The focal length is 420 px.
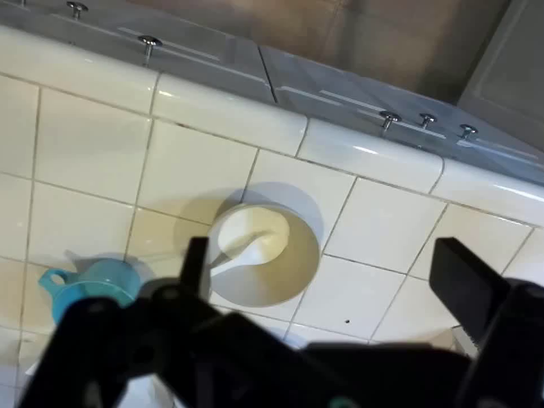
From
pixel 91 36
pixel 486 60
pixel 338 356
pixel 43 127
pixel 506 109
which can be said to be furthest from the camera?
pixel 486 60

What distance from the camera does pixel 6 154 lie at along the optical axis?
0.42 m

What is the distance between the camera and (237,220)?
0.45m

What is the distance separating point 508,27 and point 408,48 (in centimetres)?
25.9

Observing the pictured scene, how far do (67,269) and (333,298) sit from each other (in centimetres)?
32.9

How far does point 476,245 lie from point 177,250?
0.35 m

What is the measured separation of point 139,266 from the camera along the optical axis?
491mm

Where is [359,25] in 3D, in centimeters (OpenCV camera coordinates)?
(26.1, -53.9, 127.3)

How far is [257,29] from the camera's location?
1268mm

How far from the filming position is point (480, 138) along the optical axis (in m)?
0.74

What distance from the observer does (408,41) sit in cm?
130.2

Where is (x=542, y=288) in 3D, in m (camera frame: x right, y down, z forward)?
(0.075, 0.024, 0.122)

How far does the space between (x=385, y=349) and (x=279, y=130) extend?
0.35 metres

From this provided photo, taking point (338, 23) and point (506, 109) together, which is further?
point (338, 23)

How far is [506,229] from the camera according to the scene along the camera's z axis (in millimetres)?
503

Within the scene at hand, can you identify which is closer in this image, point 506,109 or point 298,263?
point 298,263

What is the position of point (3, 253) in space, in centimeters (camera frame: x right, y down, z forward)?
(-31.5, 5.8, 47.0)

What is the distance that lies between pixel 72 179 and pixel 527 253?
0.54 meters

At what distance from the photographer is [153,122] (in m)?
0.41

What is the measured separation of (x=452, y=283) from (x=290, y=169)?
1.017ft

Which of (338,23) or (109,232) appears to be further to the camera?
(338,23)

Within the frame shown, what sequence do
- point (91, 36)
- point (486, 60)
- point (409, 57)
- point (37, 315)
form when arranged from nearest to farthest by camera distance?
point (91, 36), point (37, 315), point (486, 60), point (409, 57)

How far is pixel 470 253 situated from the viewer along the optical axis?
14.4cm
